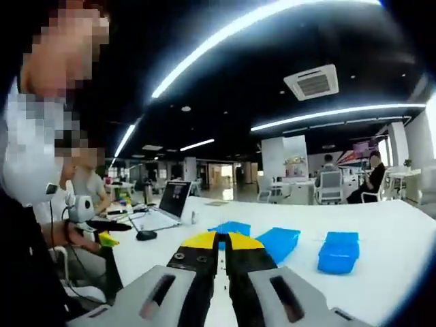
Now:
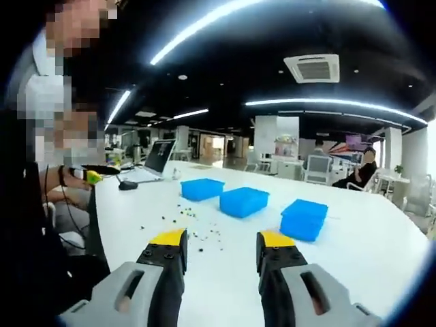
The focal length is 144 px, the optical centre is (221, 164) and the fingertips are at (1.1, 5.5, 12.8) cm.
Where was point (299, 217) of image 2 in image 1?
[335, 254]
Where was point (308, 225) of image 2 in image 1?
[344, 260]
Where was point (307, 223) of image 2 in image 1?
[344, 259]
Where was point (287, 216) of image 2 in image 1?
[324, 256]
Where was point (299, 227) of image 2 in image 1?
[336, 264]
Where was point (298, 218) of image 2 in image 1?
[334, 255]
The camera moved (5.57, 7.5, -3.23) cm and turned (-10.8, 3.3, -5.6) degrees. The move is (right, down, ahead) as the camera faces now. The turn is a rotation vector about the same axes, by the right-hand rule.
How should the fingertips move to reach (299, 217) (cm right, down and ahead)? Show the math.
Match in image 1: (335, 254)
Lens distortion: too large to triangulate
Estimated depth ≈ 29.9 cm
Right of the camera ≈ 19.2 cm
Down from the camera ≈ 13.1 cm
From the fingertips = (right, down, depth) − fingertips = (19.2, 13.1, 29.9) − (1.1, 5.5, 12.8) = (18.1, 7.6, 17.1) cm
Between the fingers? no
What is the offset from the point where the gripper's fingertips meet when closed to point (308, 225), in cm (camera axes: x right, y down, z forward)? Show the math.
Match in image 1: (344, 260)
Lens distortion: too large to triangulate
Estimated depth ≈ 28.0 cm
Right of the camera ≈ 21.1 cm
Down from the camera ≈ 14.7 cm
From the fingertips = (right, down, depth) − fingertips = (21.1, 14.7, 28.0) − (1.1, 5.5, 12.8) = (20.0, 9.2, 15.2) cm
Between the fingers? no
